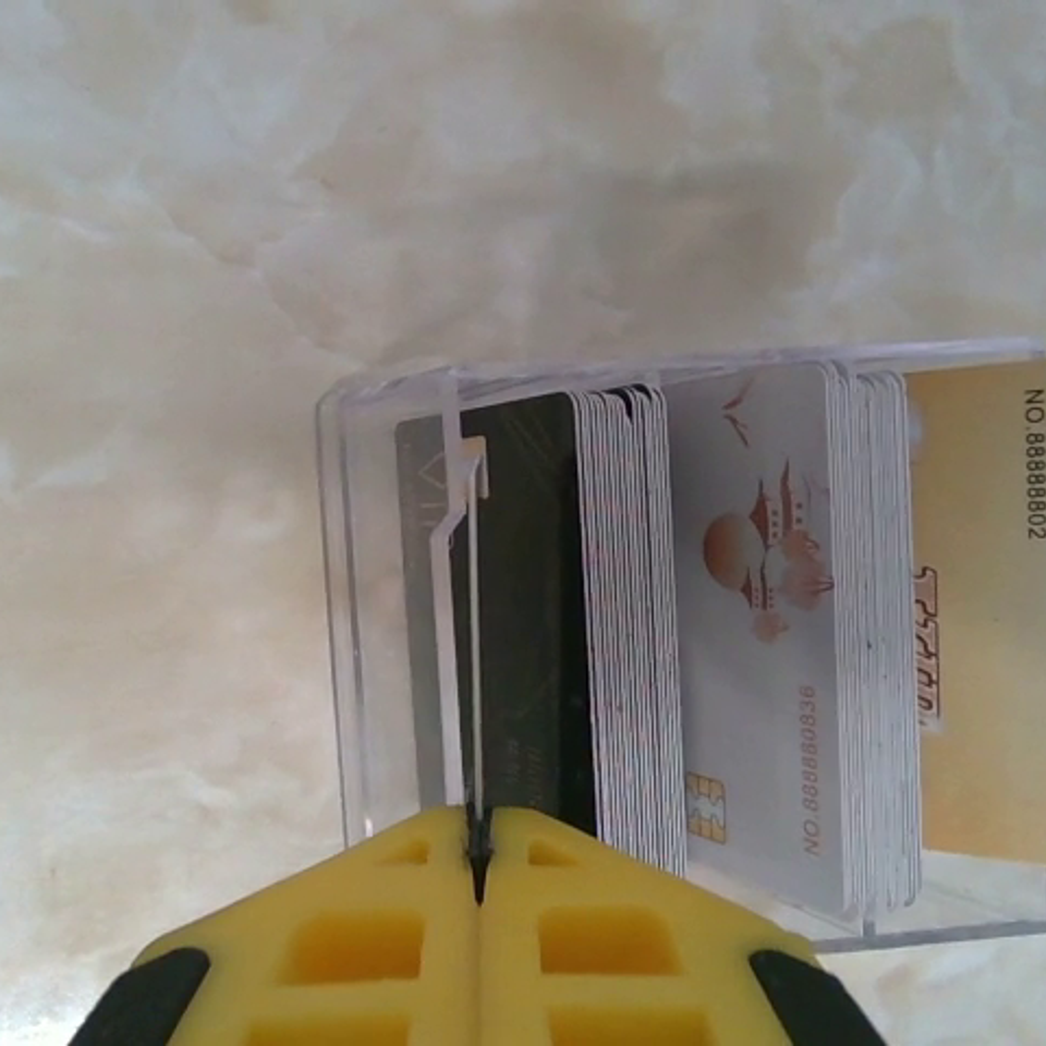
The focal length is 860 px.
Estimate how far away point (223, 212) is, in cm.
17.1
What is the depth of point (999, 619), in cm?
14.6
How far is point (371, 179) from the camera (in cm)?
17.8
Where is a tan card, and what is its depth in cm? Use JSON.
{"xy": [1003, 445], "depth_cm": 14.4}
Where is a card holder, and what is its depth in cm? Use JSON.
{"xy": [406, 648], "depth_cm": 18.3}
